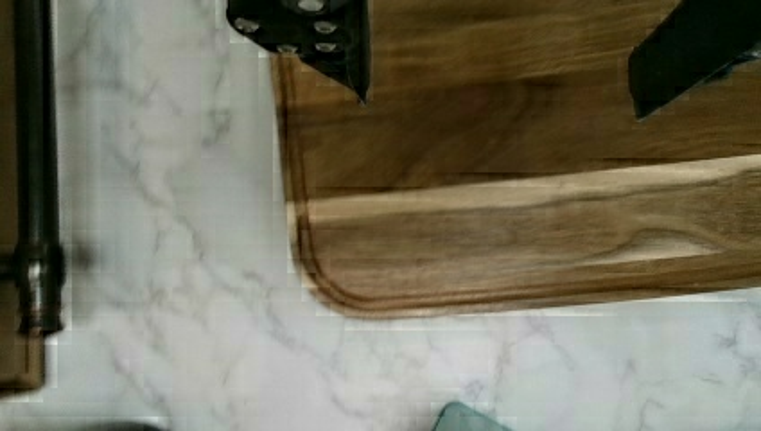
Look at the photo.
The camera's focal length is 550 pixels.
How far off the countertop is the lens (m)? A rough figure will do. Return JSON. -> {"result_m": 0.40}
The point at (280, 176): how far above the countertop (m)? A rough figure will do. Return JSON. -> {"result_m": 0.00}
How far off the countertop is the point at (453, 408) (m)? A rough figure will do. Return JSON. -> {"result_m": 0.00}
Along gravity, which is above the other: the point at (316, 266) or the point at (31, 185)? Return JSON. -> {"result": "point at (31, 185)"}
